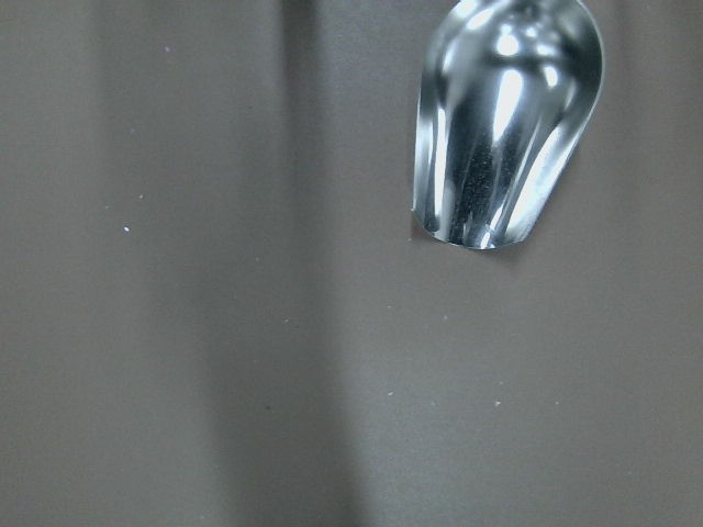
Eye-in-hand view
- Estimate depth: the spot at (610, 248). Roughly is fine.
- 31 cm.
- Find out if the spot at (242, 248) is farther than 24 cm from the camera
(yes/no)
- Yes.
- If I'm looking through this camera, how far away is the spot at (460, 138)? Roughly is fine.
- 30 cm.
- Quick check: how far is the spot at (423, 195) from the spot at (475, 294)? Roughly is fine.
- 7 cm.
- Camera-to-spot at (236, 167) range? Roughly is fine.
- 33 cm.
